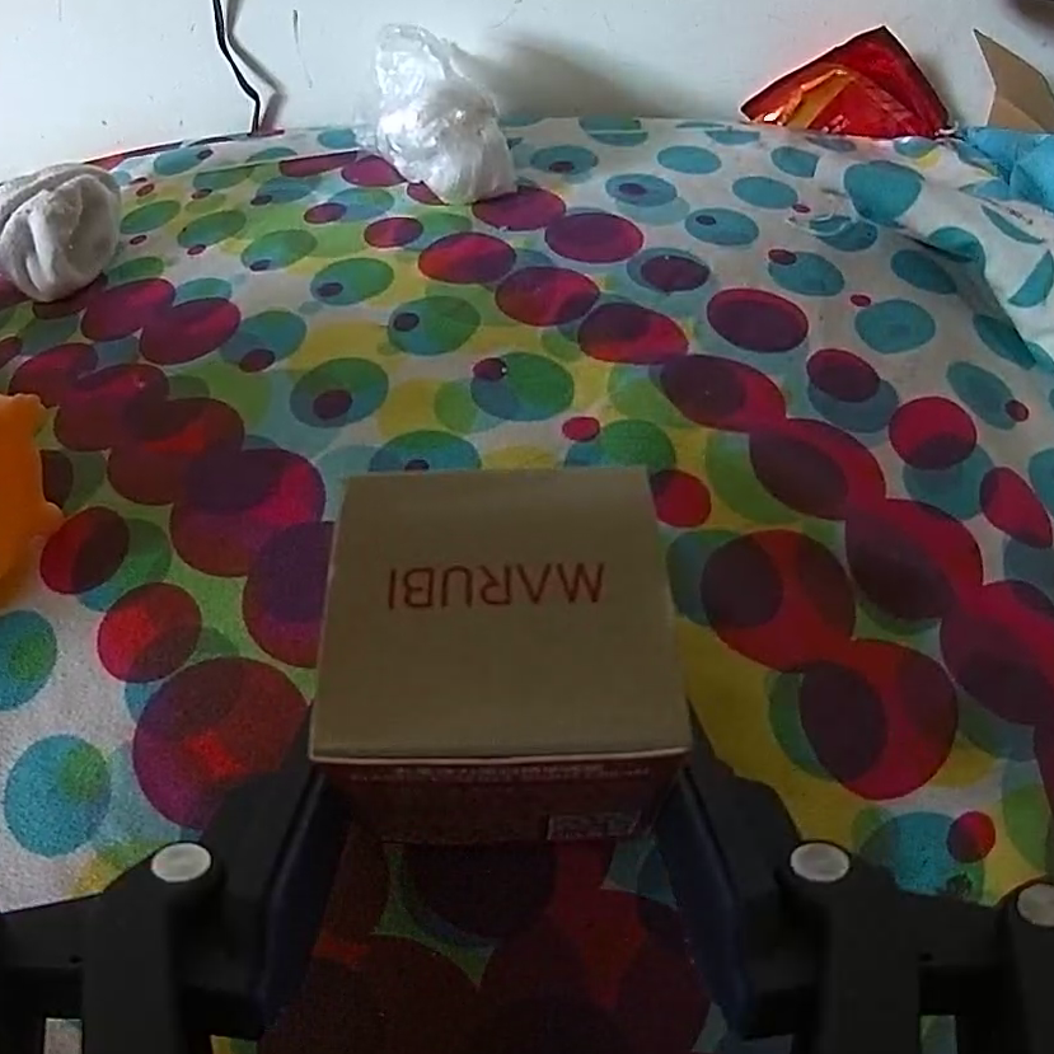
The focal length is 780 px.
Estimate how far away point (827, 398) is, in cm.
18.0
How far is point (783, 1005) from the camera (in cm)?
6.2
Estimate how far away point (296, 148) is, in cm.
27.9
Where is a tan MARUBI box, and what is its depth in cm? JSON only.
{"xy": [497, 622], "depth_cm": 9.4}
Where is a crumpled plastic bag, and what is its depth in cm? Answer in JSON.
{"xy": [440, 123], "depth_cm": 22.7}
